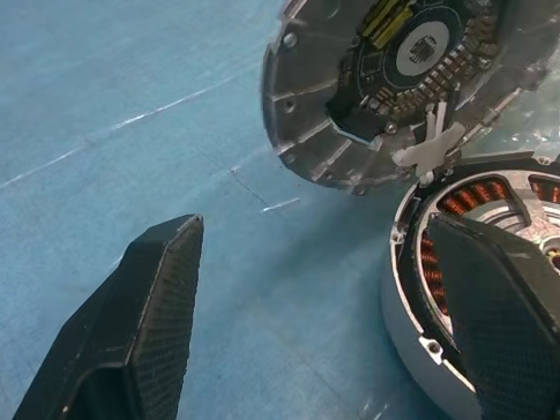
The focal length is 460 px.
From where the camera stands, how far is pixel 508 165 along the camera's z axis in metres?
0.154

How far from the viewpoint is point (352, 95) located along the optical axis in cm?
14.0

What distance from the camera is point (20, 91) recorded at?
0.256 meters

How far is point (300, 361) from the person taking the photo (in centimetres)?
15.3

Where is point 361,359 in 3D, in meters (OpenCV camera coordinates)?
(0.027, 0.049, 0.153)

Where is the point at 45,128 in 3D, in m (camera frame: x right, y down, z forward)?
(-0.124, -0.043, 0.233)

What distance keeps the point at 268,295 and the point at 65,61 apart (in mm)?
207

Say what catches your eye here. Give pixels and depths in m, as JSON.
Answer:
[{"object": "spoked rotor", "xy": [559, 242], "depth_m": 0.139}]

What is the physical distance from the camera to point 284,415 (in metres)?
0.144

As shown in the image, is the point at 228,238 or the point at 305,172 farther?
the point at 228,238

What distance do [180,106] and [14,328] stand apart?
130mm

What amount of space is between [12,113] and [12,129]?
1.5cm

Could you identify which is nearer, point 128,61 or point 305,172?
point 305,172

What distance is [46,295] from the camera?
174mm

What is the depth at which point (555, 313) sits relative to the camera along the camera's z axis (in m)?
0.067

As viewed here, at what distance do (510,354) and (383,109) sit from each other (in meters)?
0.092

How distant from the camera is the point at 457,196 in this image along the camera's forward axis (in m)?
0.150

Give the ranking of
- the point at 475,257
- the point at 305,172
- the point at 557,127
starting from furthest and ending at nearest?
the point at 557,127 > the point at 305,172 > the point at 475,257
